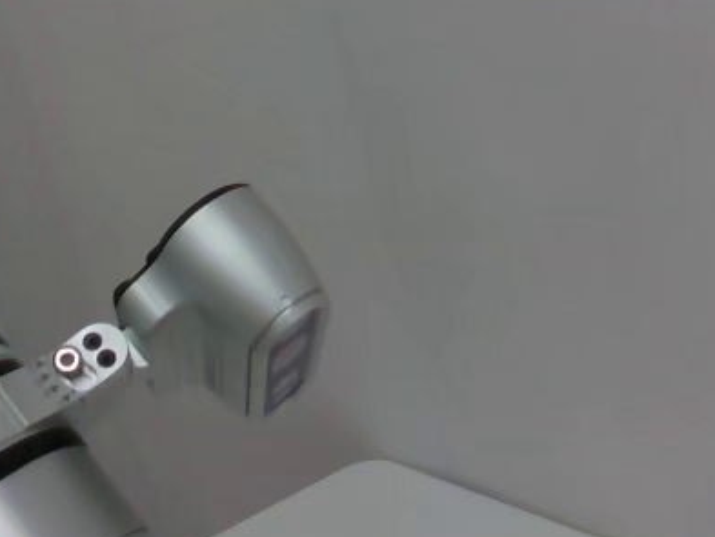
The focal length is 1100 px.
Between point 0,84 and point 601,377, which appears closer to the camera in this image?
point 601,377

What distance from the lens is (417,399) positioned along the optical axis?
0.70 meters

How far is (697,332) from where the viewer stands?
0.52 m

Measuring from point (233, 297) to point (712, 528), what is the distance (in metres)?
0.34

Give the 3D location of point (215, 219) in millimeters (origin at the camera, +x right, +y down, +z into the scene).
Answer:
(-40, -14, 309)

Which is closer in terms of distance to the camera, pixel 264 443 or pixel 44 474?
pixel 44 474

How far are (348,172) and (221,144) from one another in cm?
13.6

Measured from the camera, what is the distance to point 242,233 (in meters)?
0.31

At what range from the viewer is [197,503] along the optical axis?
101.9 cm

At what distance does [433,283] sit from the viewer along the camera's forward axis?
2.146ft

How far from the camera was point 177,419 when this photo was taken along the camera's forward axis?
1.00m

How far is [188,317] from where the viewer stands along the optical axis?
315mm

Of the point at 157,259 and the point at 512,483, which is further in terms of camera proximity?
the point at 512,483

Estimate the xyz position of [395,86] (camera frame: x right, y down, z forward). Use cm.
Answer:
(2.2, -10.3, 62.0)

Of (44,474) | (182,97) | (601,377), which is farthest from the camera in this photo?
(182,97)

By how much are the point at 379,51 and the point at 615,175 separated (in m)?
0.17

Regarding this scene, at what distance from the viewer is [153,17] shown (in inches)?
31.00

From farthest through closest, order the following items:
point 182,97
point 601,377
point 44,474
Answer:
point 182,97 → point 601,377 → point 44,474

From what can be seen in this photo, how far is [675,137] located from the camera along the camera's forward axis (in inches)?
19.37

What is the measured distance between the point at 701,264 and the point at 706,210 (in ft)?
0.09

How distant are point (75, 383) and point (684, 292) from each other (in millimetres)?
318

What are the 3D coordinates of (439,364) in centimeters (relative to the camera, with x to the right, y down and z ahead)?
(5.0, 5.8, 67.4)

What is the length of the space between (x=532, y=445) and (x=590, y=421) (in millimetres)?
51
